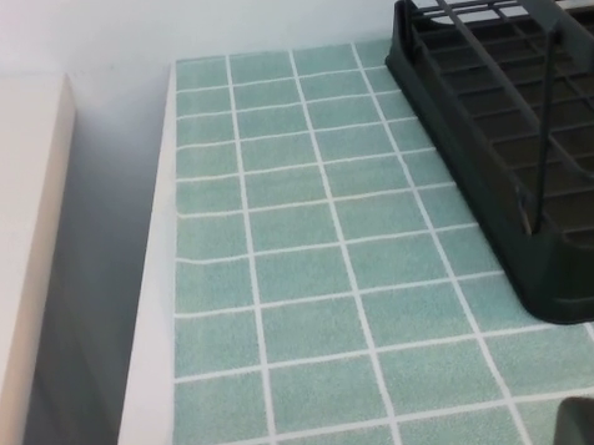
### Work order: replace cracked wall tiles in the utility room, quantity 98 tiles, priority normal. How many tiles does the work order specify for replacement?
The work order specifies 98 tiles.

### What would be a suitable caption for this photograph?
A black rack stands on a teal surface patterned with a white grid.

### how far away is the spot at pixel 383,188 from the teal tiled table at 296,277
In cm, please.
Approximately 9 cm

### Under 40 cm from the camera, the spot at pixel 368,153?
Nope

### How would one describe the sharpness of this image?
The image is somewhat soft, with fine details not crisply rendered.

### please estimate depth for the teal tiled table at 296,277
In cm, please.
Approximately 39 cm

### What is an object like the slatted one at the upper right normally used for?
A rack of this kind is normally used for holding items, such as dishes left to drain.

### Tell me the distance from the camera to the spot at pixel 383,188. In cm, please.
Approximately 45 cm

